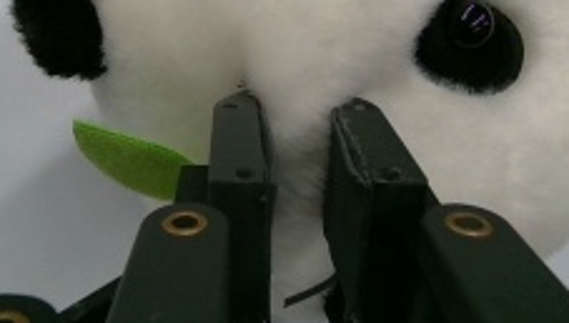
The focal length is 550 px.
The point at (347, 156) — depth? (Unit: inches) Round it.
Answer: approximately 3 in
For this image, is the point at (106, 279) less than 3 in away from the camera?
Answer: nope
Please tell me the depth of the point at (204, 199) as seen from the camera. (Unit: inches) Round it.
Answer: approximately 3 in
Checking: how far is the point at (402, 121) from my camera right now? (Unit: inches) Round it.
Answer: approximately 4 in
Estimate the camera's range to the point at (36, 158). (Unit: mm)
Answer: approximately 170 mm
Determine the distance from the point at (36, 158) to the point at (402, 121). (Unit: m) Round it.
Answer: approximately 0.12 m
